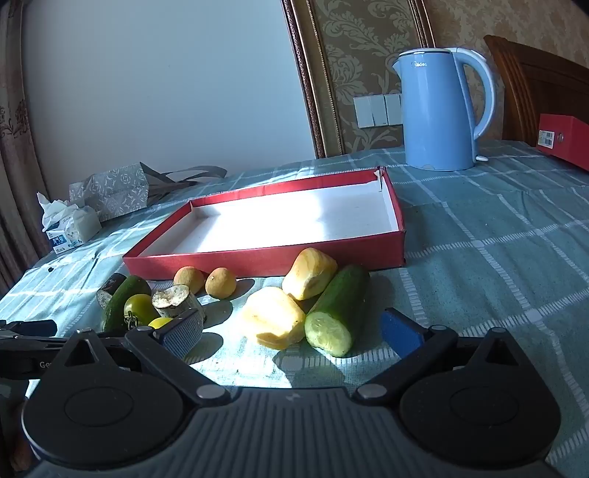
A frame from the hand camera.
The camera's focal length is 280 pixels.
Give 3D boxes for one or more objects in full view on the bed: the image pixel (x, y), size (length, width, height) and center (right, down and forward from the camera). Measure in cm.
1. green cucumber: [332, 325]; [6.1, 3.1, 3.0]; [3.6, 4.7, 17.6] cm

